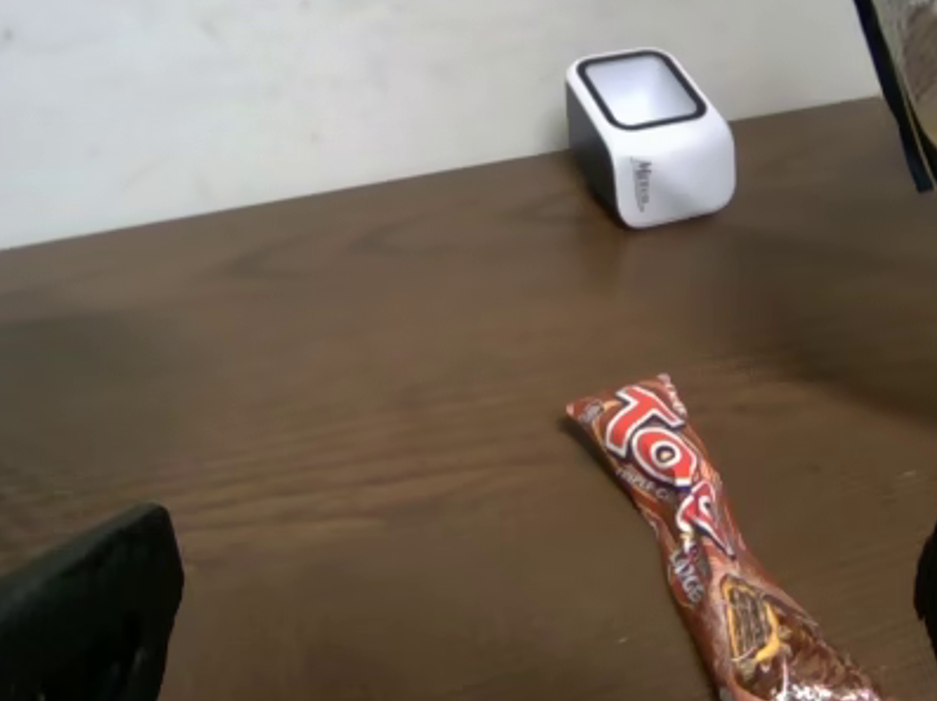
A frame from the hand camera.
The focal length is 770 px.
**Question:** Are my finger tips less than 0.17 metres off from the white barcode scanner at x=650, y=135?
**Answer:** No.

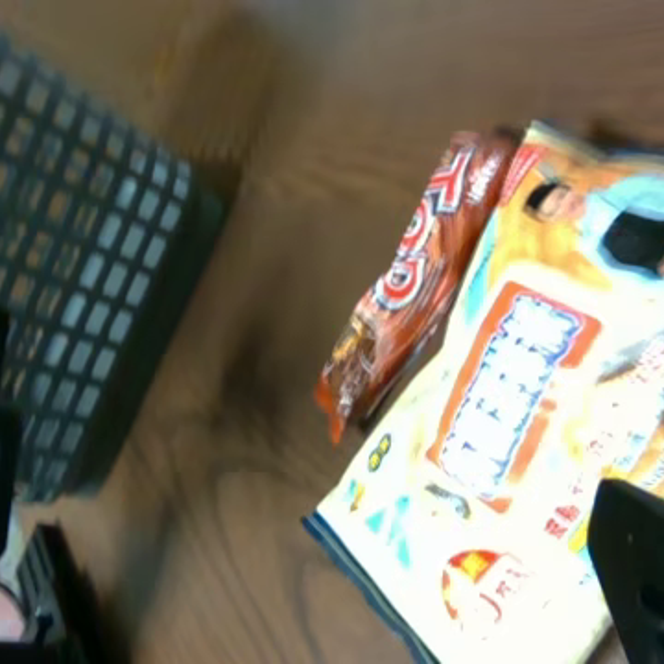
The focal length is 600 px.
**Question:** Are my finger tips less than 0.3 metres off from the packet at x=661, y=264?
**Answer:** Yes.

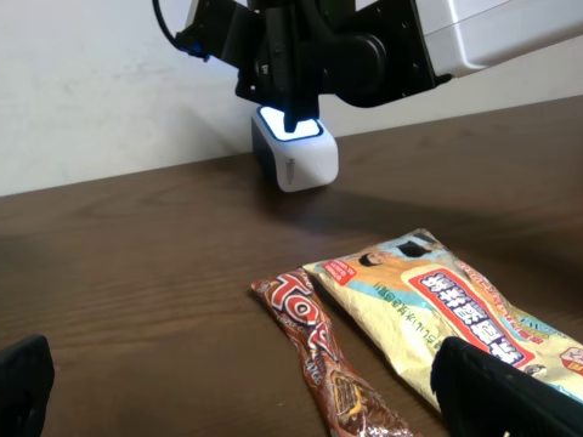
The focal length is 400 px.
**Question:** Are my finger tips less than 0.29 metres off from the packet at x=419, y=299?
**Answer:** Yes.

